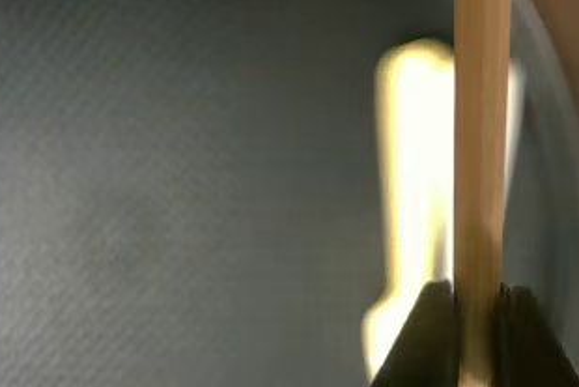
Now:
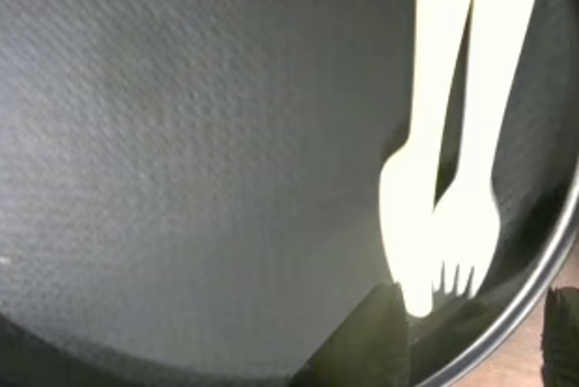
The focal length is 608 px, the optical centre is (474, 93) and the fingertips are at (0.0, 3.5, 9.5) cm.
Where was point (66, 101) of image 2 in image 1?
[44, 279]
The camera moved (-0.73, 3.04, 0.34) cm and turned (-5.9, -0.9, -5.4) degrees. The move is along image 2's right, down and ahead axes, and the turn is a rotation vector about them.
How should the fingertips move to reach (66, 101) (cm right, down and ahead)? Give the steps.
In image 1: (44, 279)
Lens distortion: small
With the camera's turn undone = (44, 279) rotated by (5.9, 0.9, 5.4) degrees = (55, 172)
Parallax in y = 172 − 101 = 71 px
Pixels from centre = 172 − 93 = 79 px
Depth = (focal length × move down − pixels from centre × move ahead) / parallax = (608 × 3.04 − 79 × 0.34) / 71 = (1848.32 − 26.86) / 71 = 1821.46 / 71 = 25.7 cm
Right of the camera ≈ -17.5 cm
Down from the camera ≈ 0.4 cm
From the fingertips = (right, down, depth) − fingertips = (-17.5, 0.4, 25.7) − (0.0, 3.5, 9.5) = (-17.5, -3.1, 16.2) cm
Would closing now pinch that exact spot? no
